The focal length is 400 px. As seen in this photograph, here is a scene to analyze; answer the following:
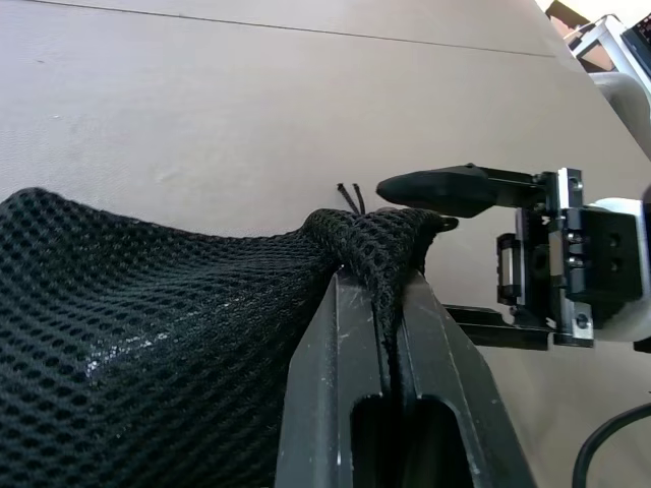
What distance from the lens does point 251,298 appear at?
87 millimetres

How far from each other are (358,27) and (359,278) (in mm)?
310

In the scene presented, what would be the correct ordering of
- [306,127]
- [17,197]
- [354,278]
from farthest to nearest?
[306,127], [17,197], [354,278]

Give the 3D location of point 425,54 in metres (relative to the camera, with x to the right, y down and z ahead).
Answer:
(0.090, -0.174, 0.361)

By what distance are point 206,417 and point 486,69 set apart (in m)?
0.426

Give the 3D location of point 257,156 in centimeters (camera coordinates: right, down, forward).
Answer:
(-3.5, -4.6, 20.5)

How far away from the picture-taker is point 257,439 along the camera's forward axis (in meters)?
0.075

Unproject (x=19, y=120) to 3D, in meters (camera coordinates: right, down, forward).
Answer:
(-0.119, -0.049, 0.152)

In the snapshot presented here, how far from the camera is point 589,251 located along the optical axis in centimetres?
13.6

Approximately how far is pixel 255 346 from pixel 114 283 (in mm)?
52

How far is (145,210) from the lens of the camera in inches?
6.40

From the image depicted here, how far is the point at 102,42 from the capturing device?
188mm

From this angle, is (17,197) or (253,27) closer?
(17,197)

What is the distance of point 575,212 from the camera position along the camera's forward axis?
0.140 m

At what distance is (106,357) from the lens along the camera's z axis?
77 mm

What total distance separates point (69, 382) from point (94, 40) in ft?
0.578

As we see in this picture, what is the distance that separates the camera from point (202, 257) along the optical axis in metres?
0.122

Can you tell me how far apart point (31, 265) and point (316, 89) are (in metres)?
0.200

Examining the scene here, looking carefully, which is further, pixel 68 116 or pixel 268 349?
pixel 68 116

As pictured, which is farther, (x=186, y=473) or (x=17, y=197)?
(x=17, y=197)

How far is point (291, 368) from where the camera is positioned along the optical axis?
0.058 metres

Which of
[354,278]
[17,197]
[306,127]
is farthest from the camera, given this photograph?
[306,127]
